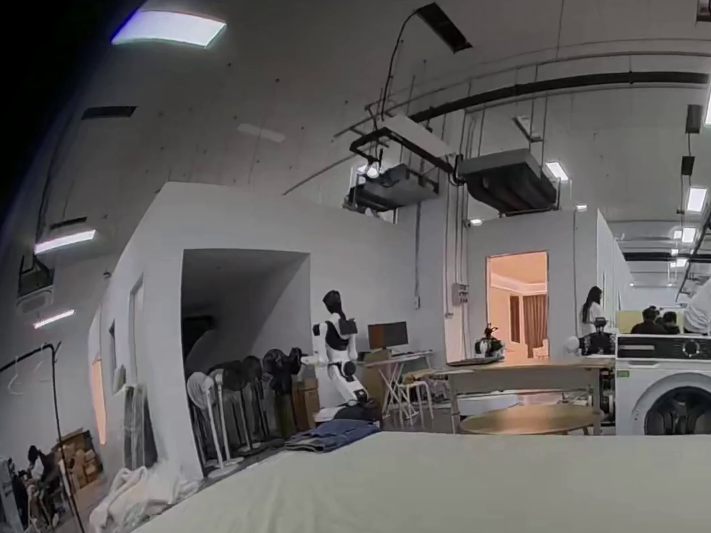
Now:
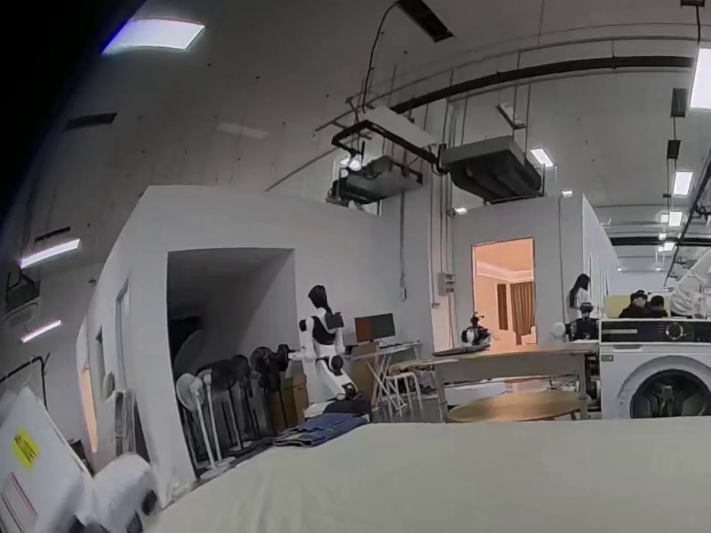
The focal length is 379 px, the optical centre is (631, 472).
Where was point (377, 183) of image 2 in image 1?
[394, 192]
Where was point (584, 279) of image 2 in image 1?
[597, 293]
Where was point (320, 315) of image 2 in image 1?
[334, 320]
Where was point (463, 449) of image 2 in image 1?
[477, 461]
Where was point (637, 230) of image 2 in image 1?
[650, 246]
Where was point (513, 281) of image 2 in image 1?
[526, 293]
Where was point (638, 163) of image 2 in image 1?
[652, 178]
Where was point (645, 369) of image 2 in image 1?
[661, 386]
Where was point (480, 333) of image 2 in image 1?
[493, 344]
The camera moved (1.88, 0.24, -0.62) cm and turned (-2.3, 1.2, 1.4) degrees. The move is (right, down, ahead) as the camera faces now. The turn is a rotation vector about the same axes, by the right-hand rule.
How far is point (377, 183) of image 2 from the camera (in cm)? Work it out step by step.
In image 1: (394, 192)
Lens distortion: too large to triangulate
Depth ≈ 361.0 cm
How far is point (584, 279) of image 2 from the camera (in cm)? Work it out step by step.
In image 1: (597, 293)
Lens distortion: too large to triangulate
Depth ≈ 475.2 cm
